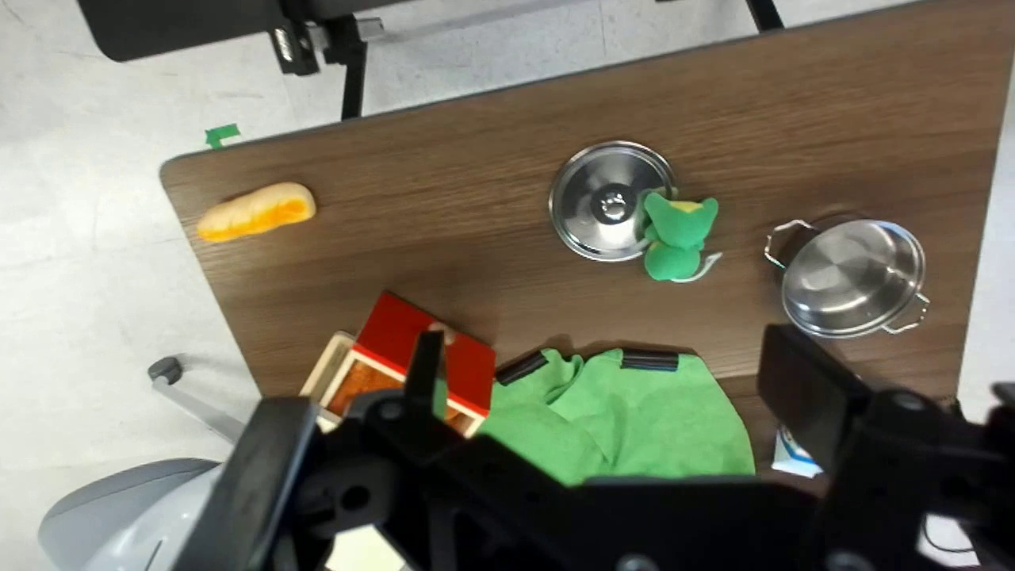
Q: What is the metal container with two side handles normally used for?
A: It is normally used for cooking food.
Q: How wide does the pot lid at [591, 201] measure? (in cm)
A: 8.0
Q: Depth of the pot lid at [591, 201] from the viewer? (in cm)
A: 46.5
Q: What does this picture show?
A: A wooden-look table seen from above holds a metal pot, a lid, a green plush toy, a green cloth, a red-topped box and a bread-like item, with dark gripper parts in the foreground.
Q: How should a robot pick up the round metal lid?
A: Grip it by the knob in its centre and lift it straight up, keeping it level.
